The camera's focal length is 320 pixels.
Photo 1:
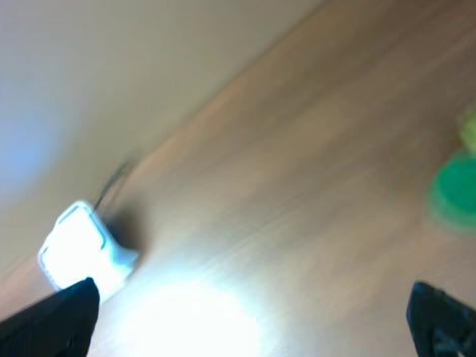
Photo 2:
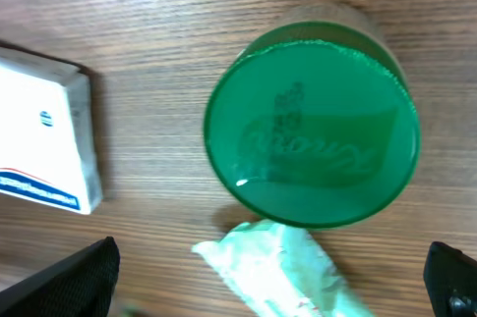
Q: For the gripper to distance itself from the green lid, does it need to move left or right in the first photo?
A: Left.
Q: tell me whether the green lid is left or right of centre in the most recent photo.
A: Right.
